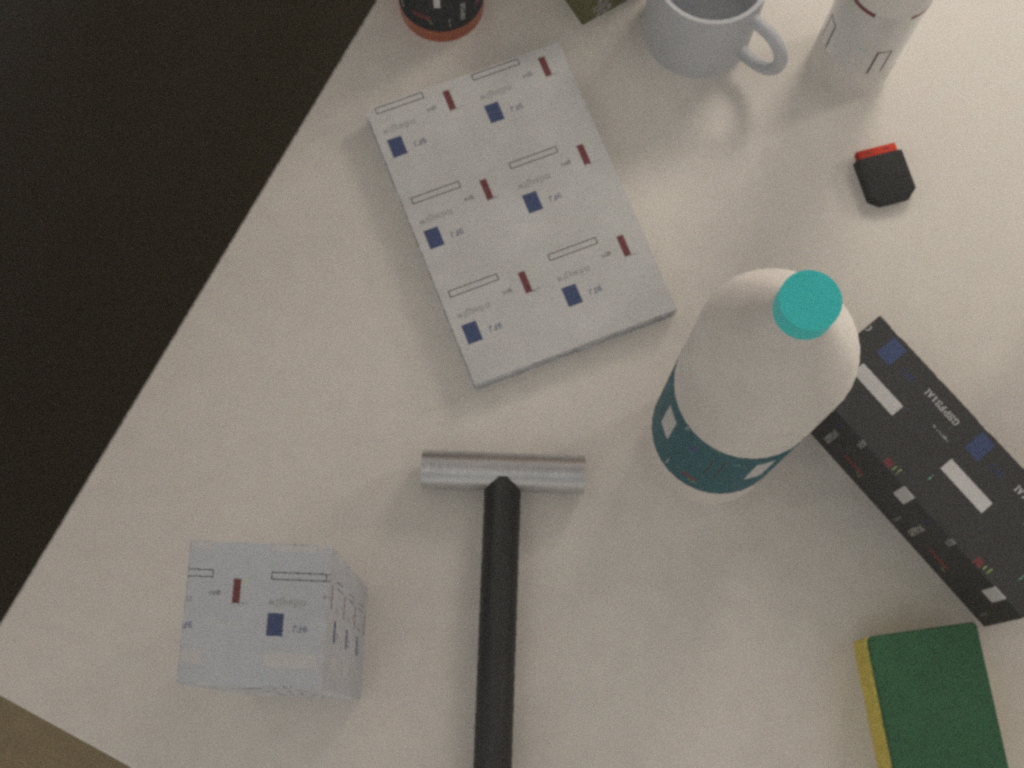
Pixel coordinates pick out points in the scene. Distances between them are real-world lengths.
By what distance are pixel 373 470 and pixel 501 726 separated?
19.4 cm

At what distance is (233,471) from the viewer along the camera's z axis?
36.03 inches

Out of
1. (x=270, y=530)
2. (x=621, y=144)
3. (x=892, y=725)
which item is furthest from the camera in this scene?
(x=621, y=144)

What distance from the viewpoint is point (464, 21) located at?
98.2 centimetres

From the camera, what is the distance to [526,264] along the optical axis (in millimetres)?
939

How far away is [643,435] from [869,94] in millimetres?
314

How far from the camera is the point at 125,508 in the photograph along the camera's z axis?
35.74 inches

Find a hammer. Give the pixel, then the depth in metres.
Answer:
(499, 570), 0.875 metres

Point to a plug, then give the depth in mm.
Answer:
[883,175], 965 mm

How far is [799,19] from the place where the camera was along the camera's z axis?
1.009 metres

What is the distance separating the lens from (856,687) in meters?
0.883

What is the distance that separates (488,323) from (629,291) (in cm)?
10.2

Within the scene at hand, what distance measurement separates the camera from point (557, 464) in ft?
2.929

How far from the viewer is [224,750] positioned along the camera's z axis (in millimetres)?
868

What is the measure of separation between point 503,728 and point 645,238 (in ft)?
1.157

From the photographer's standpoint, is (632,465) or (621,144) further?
(621,144)

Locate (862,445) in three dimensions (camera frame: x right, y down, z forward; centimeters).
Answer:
(22.7, 4.0, 86.0)

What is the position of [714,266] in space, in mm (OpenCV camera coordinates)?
(146, -85, 958)

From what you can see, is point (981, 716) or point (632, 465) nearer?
point (981, 716)
